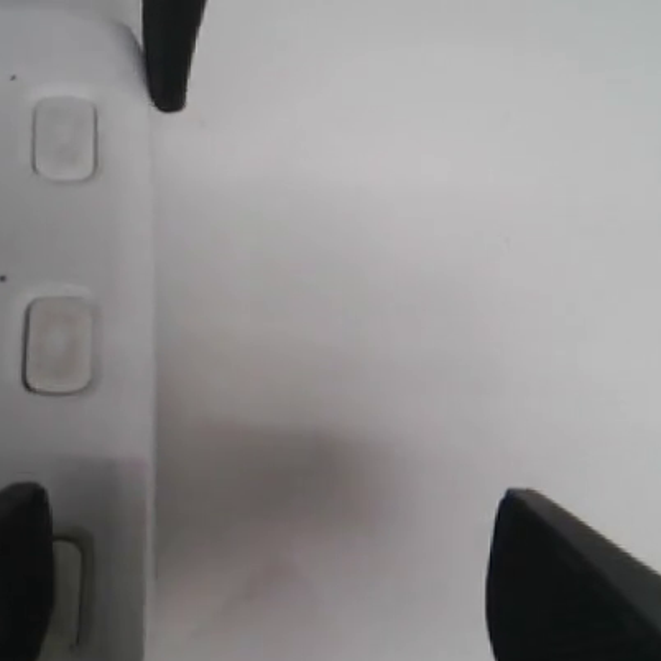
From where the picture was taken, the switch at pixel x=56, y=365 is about five inches away.
